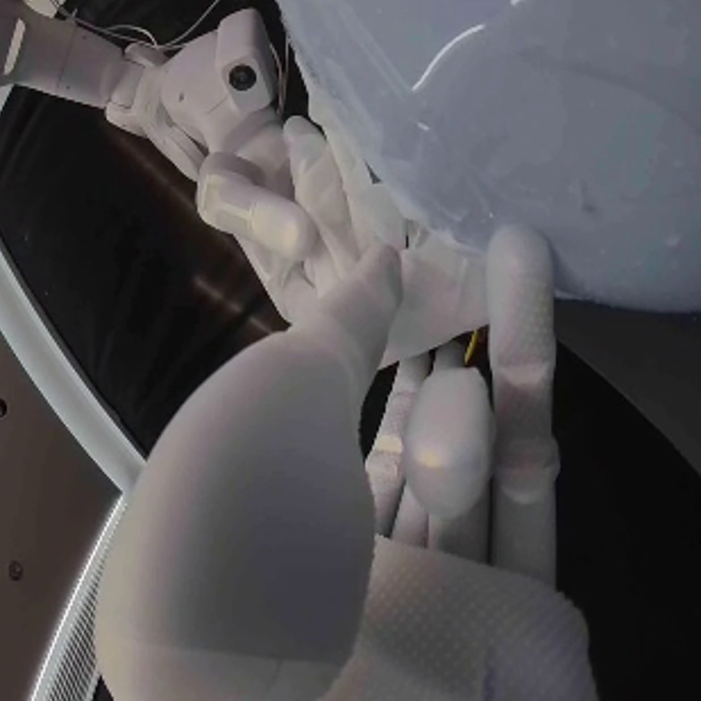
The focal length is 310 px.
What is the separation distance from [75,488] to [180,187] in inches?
42.62

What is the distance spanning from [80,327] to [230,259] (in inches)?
30.74

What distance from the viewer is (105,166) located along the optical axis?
829 millimetres

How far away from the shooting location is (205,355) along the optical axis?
3.799ft

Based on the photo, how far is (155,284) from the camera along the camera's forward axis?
3.351ft

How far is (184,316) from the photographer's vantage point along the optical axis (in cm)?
108.7

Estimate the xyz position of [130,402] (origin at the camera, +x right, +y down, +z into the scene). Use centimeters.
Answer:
(-103.6, 18.1, 121.8)

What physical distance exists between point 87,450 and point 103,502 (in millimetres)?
205

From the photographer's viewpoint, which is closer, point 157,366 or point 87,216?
point 87,216

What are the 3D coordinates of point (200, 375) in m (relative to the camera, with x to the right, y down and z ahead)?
(-0.615, 0.075, 1.176)

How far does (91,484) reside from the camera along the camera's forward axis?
100.3 centimetres

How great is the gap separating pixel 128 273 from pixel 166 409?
1.742ft

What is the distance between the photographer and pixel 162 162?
0.862 metres

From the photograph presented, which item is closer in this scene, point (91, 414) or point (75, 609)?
point (75, 609)

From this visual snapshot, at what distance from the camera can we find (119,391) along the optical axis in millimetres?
1187

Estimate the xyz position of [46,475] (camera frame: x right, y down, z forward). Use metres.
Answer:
(-1.212, 0.375, 0.813)

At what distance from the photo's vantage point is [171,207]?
92.6cm

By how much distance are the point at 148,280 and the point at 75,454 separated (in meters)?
0.710

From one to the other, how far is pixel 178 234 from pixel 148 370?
520mm

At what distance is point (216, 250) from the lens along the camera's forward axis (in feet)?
3.304
